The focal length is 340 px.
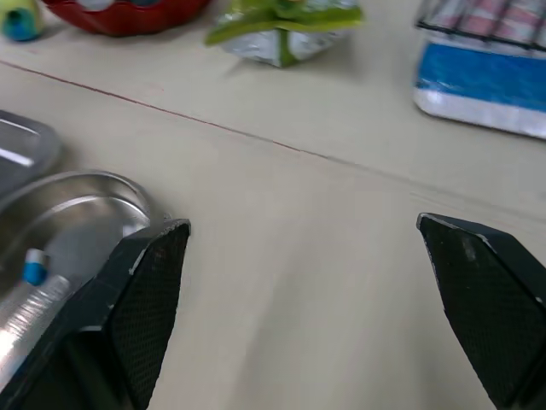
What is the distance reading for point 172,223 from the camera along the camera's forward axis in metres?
0.090

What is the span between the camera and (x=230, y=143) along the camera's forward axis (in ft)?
0.893

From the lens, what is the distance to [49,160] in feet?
0.761

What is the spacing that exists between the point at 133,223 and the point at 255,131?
0.126 meters

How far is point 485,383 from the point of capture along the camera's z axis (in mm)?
71

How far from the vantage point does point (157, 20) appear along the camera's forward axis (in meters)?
0.394

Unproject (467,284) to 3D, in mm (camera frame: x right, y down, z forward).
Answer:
(45, 18, 76)

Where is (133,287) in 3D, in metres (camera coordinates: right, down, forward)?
(-0.026, 0.015, 0.062)

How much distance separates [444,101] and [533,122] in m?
0.068

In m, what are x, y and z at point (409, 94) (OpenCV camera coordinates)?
(0.132, -0.109, 0.319)

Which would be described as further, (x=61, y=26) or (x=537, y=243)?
(x=61, y=26)

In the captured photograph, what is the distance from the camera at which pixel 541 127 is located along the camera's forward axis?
10.12 inches

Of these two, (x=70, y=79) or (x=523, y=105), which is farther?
(x=70, y=79)

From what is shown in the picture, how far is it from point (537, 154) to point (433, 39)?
130 mm

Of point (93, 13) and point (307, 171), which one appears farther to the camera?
point (93, 13)

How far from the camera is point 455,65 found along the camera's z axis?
0.896 ft

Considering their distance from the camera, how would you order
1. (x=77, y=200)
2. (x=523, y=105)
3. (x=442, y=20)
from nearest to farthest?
1. (x=77, y=200)
2. (x=523, y=105)
3. (x=442, y=20)

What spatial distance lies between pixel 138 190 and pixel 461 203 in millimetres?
215

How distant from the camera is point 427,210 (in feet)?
0.721

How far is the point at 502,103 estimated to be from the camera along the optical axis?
25.9cm

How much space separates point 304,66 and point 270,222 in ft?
0.715

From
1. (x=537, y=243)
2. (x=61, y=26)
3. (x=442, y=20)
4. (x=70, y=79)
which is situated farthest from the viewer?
(x=61, y=26)

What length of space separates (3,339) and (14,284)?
0.109 feet
